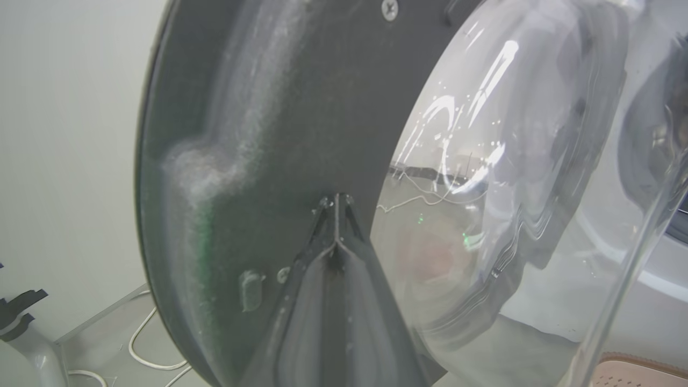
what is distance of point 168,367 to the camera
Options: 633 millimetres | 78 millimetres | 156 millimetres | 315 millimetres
633 millimetres
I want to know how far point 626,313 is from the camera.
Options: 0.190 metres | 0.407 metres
0.407 metres
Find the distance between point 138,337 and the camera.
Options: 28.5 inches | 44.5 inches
28.5 inches
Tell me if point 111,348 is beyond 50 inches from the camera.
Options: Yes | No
No
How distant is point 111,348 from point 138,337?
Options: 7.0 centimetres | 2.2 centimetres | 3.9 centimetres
7.0 centimetres
